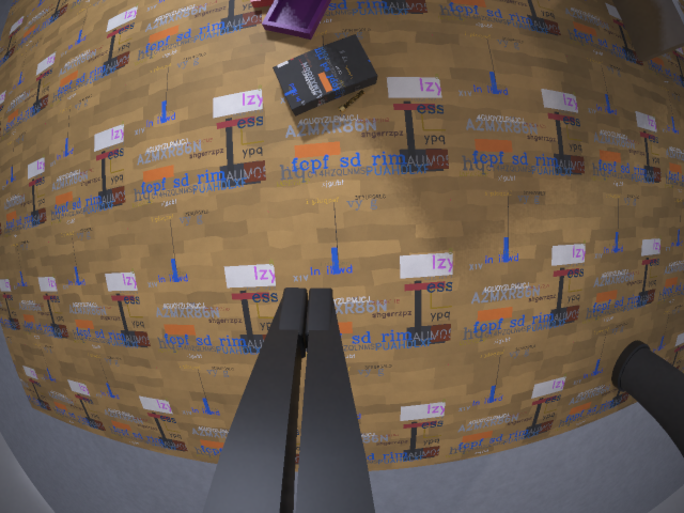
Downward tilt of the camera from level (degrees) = 80
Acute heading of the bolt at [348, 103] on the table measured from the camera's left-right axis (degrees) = 42
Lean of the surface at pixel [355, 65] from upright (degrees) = 90
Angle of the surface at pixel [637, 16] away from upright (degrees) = 0
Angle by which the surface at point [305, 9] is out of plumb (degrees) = 90
